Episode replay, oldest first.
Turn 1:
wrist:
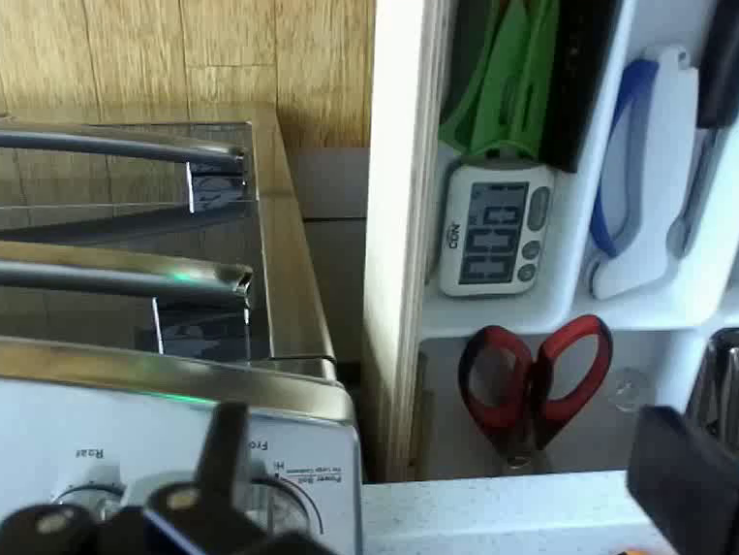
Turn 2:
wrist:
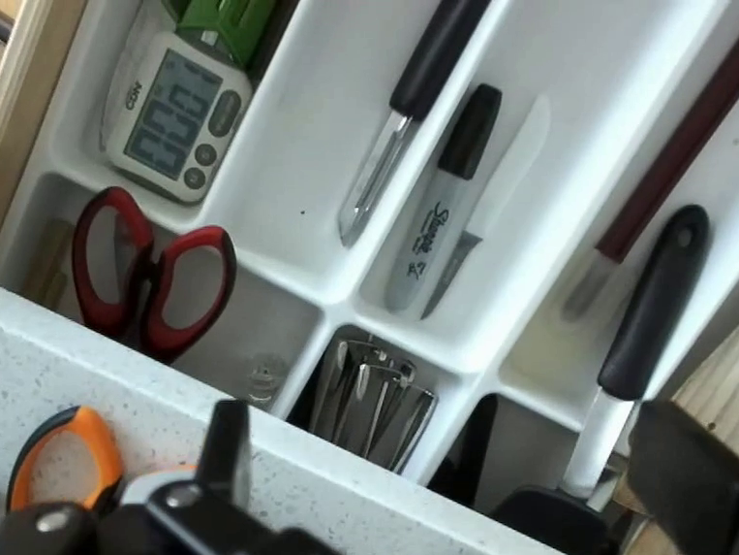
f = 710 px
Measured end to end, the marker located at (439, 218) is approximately 14 centimetres.
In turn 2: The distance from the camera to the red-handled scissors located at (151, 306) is 40 centimetres.
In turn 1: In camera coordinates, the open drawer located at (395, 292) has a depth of 41 centimetres.
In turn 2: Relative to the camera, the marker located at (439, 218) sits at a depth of 42 centimetres.
